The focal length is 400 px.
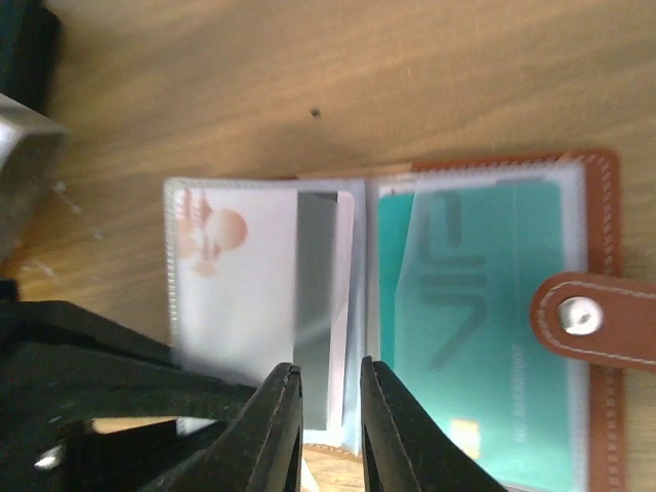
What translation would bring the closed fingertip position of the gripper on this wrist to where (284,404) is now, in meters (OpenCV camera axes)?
(-0.009, -0.004, -0.022)

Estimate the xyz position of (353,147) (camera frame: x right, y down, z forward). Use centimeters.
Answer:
(0.9, -3.7, 14.8)

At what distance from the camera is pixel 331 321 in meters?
0.140

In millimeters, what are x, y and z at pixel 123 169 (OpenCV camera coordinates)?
(-100, -38, 193)

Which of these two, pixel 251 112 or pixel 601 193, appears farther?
pixel 251 112

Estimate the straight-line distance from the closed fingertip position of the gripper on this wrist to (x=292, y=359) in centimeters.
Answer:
4.5

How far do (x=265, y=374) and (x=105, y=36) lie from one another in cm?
18.9

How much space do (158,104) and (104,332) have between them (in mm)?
112

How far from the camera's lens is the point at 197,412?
12.2 cm

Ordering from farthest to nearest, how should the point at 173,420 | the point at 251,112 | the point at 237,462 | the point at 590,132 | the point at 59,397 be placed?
the point at 251,112, the point at 173,420, the point at 590,132, the point at 59,397, the point at 237,462

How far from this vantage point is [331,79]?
0.498 ft

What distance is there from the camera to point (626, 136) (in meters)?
0.115

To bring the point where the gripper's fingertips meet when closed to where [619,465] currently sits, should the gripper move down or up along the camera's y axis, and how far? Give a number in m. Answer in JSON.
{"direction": "down", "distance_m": 0.029}

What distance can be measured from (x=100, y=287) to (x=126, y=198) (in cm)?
4.7

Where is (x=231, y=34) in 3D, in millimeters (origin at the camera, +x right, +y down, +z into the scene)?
(-42, -92, 171)

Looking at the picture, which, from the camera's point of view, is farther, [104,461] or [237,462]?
[104,461]

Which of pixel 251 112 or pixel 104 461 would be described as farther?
pixel 251 112

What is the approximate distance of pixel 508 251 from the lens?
124 mm

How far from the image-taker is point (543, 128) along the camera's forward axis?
0.123m

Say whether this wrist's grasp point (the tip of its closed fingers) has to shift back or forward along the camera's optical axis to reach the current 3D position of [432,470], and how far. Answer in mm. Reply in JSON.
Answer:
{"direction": "back", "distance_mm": 43}

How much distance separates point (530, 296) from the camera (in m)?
0.121

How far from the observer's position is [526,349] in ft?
0.397

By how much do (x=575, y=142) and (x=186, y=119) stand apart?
15.3cm

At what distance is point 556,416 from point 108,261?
0.648ft

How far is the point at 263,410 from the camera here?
0.069 metres

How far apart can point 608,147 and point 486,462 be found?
0.102 meters

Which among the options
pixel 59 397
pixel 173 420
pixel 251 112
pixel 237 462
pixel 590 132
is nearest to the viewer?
pixel 237 462
